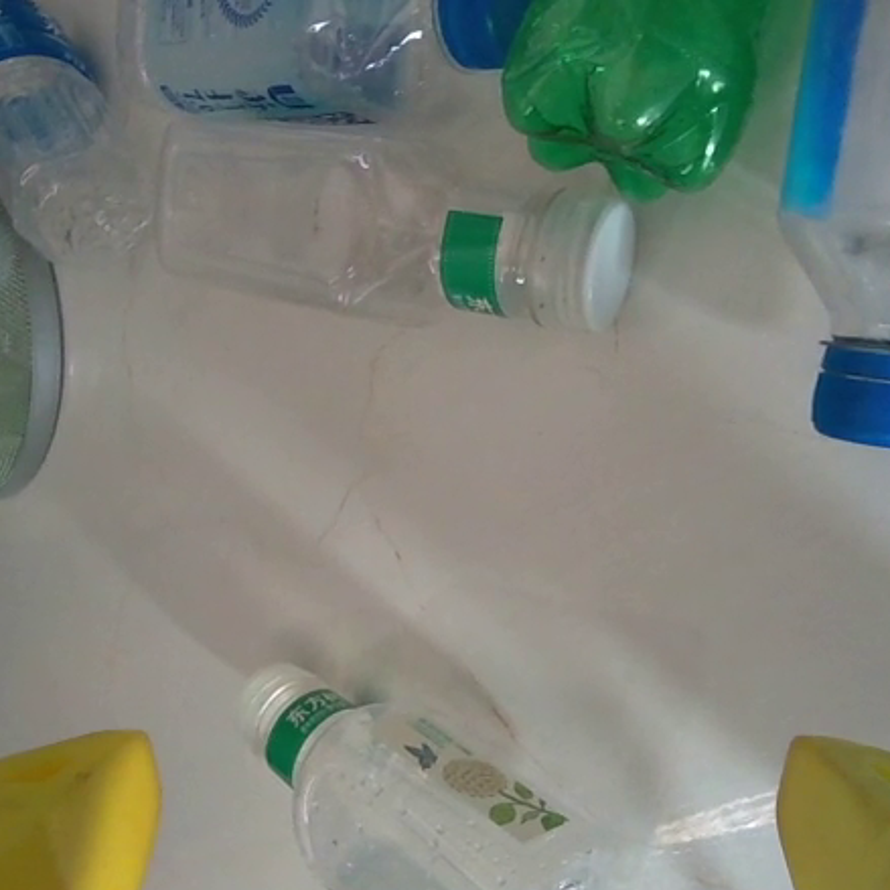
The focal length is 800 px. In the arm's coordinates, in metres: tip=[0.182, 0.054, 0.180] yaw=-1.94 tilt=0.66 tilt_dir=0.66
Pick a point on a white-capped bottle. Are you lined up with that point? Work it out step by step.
White-capped bottle: pixel (451, 852)
Going straight down, the gripper lands at: (790, 530)
Offset right in the image ≈ -0.078 m
Offset up in the image ≈ -0.098 m
Image right, in the arm's axes = (cos(yaw), sin(yaw)) = (cos(-1.94), sin(-1.94)) = (-0.361, -0.933)
Image up, in the arm's axes = (-sin(yaw), cos(yaw)) = (0.933, -0.361)
Move = offset right × image right + offset up × image up = -0.078 × (-0.361, -0.933) + (-0.098) × (0.933, -0.361) = (-0.063, 0.108) m
Goal = tip + move = (0.182, 0.054) + (-0.063, 0.108) = (0.119, 0.162) m
Distance to move = √((-0.063)² + 0.108²) = 0.125 m
Lined up (within 0.02 m)? 0.125 ≥ 0.02, so no
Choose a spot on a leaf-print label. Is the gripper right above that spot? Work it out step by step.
Leaf-print label: pixel (509, 801)
Going straight down, the gripper lands at: (790, 530)
Offset right in the image ≈ -0.068 m
Offset up in the image ≈ -0.087 m
Image right, in the arm's axes = (cos(yaw), sin(yaw)) = (cos(-1.94), sin(-1.94)) = (-0.361, -0.933)
Image up, in the arm's axes = (-sin(yaw), cos(yaw)) = (0.933, -0.361)
Move = offset right × image right + offset up × image up = -0.068 × (-0.361, -0.933) + (-0.087) × (0.933, -0.361) = (-0.057, 0.095) m
Goal = tip + move = (0.182, 0.054) + (-0.057, 0.095) = (0.125, 0.149) m
Distance to move = √((-0.057)² + 0.095²) = 0.111 m
Lined up (within 0.02 m)? 0.111 ≥ 0.02, so no
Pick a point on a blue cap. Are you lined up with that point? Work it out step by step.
Blue cap: pixel (888, 396)
Going straight down, the gripper lands at: (790, 530)
Offset right in the image ≈ 0.027 m
Offset up in the image ≈ 0.041 m
Image right, in the arm's axes = (cos(yaw), sin(yaw)) = (cos(-1.94), sin(-1.94)) = (-0.361, -0.933)
Image up, in the arm's axes = (-sin(yaw), cos(yaw)) = (0.933, -0.361)
Move = offset right × image right + offset up × image up = 0.027 × (-0.361, -0.933) + 0.041 × (0.933, -0.361) = (0.029, -0.040) m
Goal = tip + move = (0.182, 0.054) + (0.029, -0.040) = (0.211, 0.014) m
Distance to move = √(0.029² + (-0.040)²) = 0.049 m
Lined up (within 0.02 m)? 0.049 ≥ 0.02, so no
